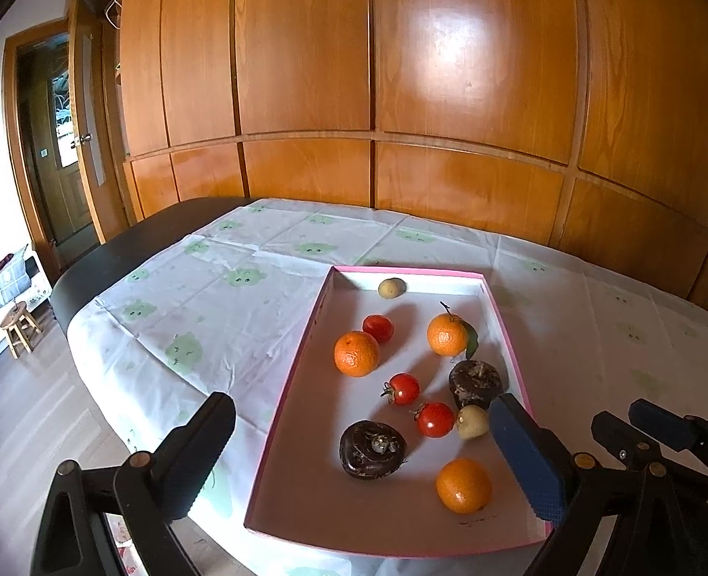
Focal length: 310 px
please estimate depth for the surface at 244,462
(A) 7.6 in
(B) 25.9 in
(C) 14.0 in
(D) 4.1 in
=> A
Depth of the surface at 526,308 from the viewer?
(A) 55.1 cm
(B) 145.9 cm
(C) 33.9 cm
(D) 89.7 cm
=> C
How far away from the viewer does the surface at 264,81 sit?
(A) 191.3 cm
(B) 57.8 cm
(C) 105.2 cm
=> B
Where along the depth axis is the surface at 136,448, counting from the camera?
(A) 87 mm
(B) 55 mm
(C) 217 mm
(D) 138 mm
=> C
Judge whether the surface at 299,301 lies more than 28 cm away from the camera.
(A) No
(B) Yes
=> B
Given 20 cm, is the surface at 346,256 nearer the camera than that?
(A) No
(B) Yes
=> A
